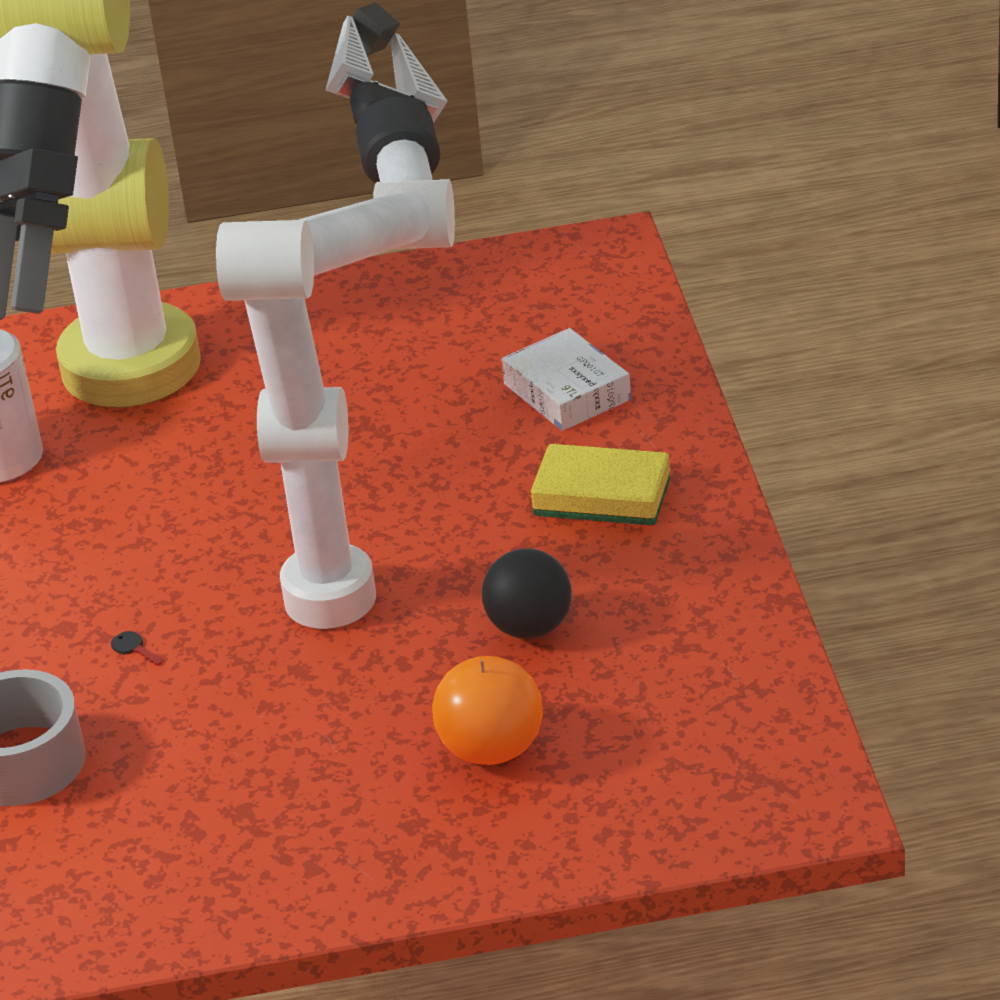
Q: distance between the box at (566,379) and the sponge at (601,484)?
0.14m
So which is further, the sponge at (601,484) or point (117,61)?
Point (117,61)
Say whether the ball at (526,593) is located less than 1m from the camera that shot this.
Nope
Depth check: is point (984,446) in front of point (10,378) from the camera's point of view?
Nope
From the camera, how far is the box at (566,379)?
2.42m
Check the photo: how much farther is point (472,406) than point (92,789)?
0.33m
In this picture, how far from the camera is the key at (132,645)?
2.23m
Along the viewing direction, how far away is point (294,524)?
2.20m
